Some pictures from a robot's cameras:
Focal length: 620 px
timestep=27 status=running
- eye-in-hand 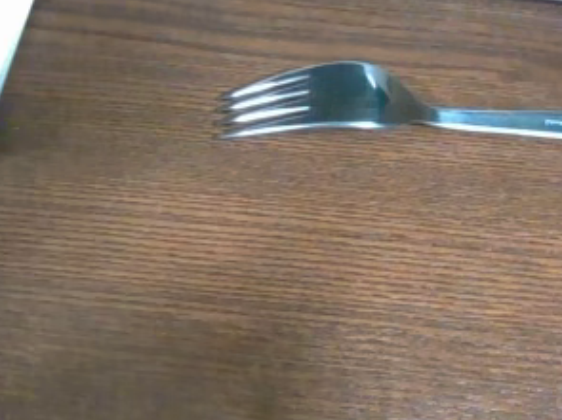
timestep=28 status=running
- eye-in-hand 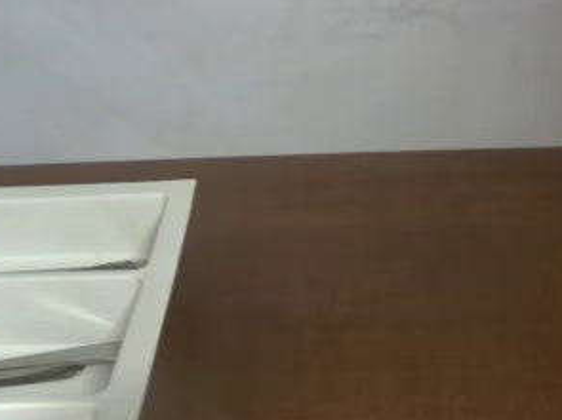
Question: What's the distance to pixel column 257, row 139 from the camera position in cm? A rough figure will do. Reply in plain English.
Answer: Looks like 62 cm.

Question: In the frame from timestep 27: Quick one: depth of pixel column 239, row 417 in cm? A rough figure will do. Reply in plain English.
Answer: Depth: 17 cm.

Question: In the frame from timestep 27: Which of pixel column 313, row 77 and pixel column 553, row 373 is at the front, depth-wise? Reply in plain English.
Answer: Pixel column 553, row 373 is nearer the lens.

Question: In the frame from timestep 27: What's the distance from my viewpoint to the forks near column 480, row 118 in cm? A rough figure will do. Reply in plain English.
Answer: It's 22 cm away.

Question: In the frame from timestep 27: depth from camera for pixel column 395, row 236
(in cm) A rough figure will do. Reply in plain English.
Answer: 20 cm.

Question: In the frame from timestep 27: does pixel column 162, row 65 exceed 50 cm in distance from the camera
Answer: No

